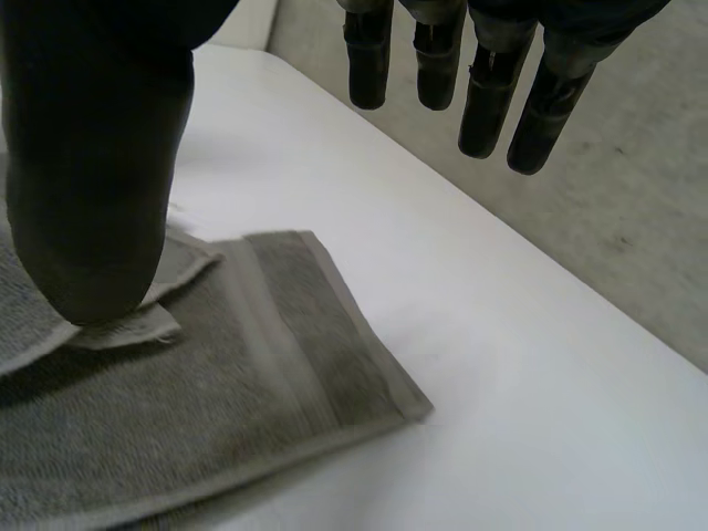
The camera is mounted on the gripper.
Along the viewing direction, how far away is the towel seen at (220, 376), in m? About 0.26 m
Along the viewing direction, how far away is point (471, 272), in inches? About 20 in
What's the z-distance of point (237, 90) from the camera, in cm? About 69 cm
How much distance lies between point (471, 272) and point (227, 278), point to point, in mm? About 297 mm
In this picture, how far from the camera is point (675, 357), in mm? About 545 mm
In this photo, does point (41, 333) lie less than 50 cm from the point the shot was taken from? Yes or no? Yes
